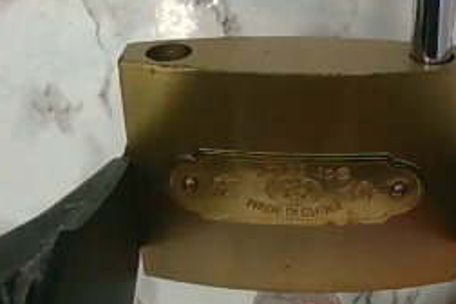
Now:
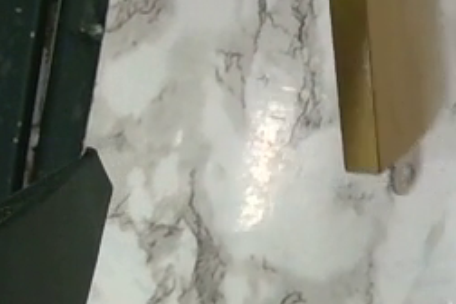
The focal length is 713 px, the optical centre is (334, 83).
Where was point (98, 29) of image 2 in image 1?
out of view
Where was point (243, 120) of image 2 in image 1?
out of view
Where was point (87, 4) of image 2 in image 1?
out of view
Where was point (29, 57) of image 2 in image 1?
out of view
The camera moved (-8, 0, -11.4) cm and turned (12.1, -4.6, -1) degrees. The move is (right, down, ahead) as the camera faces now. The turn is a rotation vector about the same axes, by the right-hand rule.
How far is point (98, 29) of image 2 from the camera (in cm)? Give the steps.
In image 1: out of view, so can't triangulate
Depth ≈ 36.2 cm
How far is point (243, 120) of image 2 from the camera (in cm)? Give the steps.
In image 1: out of view, so can't triangulate
Depth ≈ 34.5 cm
